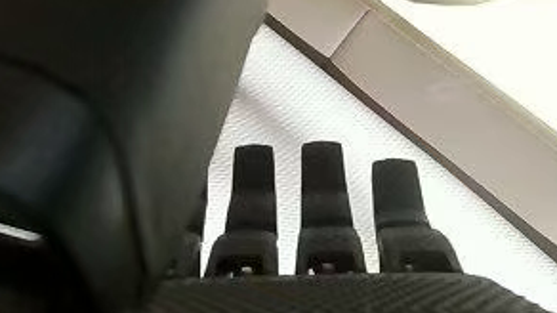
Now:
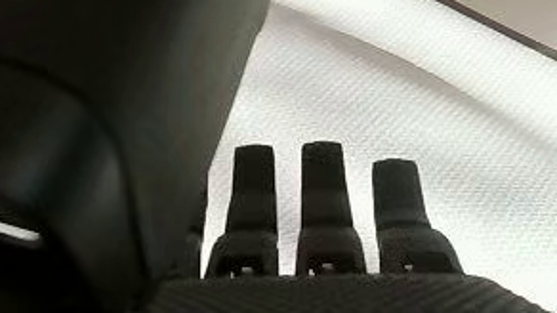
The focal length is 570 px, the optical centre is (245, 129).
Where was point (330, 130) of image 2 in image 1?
hidden
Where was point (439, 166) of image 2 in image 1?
hidden
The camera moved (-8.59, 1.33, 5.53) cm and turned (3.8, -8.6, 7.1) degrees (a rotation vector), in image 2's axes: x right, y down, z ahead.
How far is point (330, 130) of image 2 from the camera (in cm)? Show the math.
Match in image 1: hidden, so can't triangulate
Estimated depth ≈ 34.6 cm
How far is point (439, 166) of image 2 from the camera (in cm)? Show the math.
Match in image 1: hidden, so can't triangulate
Estimated depth ≈ 33.6 cm
